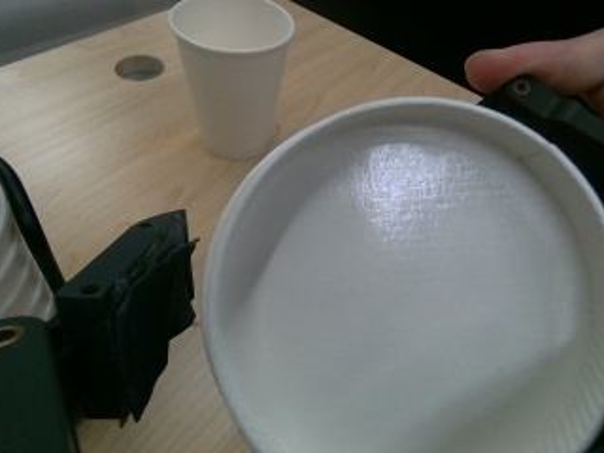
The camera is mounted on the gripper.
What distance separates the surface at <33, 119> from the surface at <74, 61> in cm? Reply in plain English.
10cm

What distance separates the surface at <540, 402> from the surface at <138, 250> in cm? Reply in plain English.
8cm

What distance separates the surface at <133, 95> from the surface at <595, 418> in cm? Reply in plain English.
43cm

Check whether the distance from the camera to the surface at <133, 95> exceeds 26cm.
Yes.

